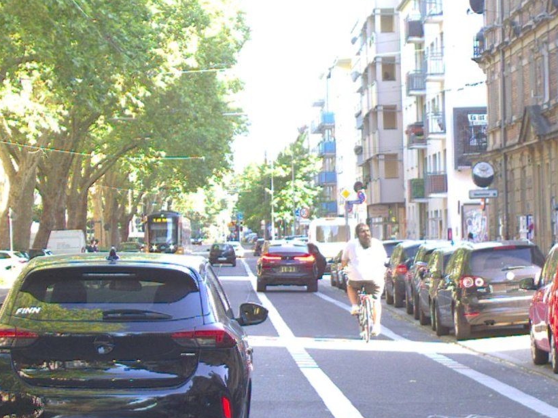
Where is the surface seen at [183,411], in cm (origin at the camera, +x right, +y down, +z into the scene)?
(-54, 114, 1318)

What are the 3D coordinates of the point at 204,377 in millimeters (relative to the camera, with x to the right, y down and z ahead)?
(-432, 968, 13397)

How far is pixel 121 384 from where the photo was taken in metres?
13.2

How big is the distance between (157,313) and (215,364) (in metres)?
0.44

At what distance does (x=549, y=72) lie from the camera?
77042 millimetres

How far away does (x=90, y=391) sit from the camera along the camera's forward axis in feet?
43.2

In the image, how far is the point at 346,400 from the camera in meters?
22.9

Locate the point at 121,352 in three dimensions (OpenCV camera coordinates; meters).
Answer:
(-0.90, 0.81, 13.25)

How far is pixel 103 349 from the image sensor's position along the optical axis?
1323 centimetres

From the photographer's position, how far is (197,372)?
43.8ft

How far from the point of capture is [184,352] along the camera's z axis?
13176mm

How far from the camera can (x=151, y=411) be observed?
13158 mm

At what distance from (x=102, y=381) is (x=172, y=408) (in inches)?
16.5

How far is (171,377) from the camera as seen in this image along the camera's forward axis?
1332 cm
